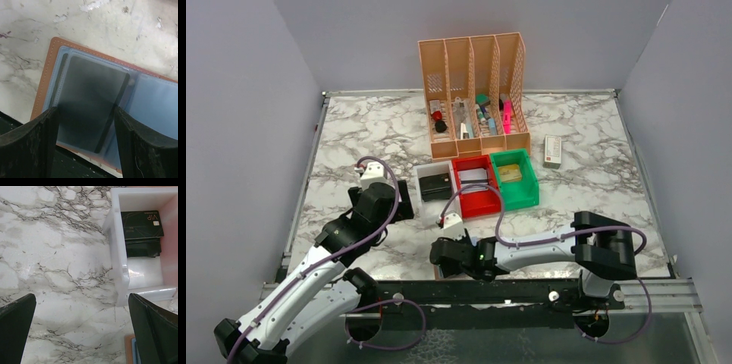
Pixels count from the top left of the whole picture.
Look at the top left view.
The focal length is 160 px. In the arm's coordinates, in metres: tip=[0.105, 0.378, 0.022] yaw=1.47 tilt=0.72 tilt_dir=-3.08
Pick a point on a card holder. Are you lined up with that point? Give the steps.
Card holder: pixel (38, 92)
Spot straight below the gripper: (87, 108)
Error right in the picture ≈ -0.050 m
Error up in the picture ≈ 0.014 m
Picture right, in the arm's axes = (cos(yaw), sin(yaw)) = (cos(1.47), sin(1.47)) = (0.101, 0.995)
Picture up, in the arm's axes = (-sin(yaw), cos(yaw)) = (-0.995, 0.101)
Move = error right × picture right + error up × picture up = -0.050 × (0.101, 0.995) + 0.014 × (-0.995, 0.101) = (-0.019, -0.048) m
Goal = tip + move = (0.105, 0.378) + (-0.019, -0.048) = (0.086, 0.330) m
Length of the move = √((-0.019)² + (-0.048)²) = 0.052 m
Lined up (within 0.02 m)? 0.052 ≥ 0.02, so no
